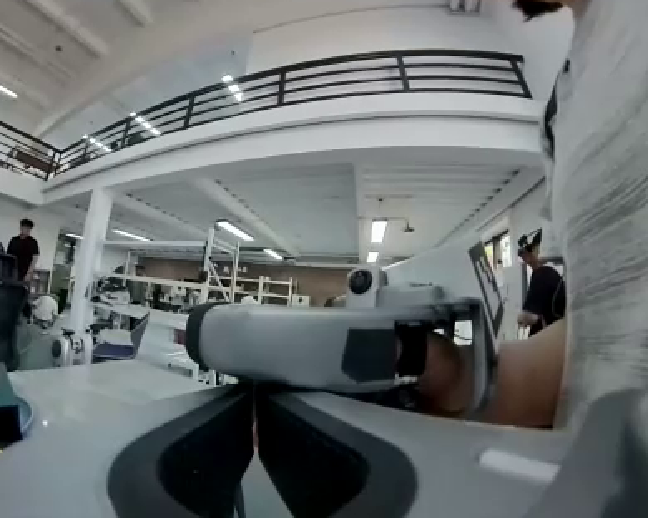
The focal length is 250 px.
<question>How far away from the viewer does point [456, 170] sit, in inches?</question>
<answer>116.2 in</answer>
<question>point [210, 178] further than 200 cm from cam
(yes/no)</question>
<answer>Yes</answer>
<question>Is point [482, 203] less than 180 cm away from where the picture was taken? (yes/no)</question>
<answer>No</answer>
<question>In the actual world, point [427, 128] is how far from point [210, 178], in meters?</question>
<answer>2.587 m</answer>
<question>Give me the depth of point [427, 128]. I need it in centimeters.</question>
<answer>204.6 cm</answer>
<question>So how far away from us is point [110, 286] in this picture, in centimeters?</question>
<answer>263.3 cm</answer>
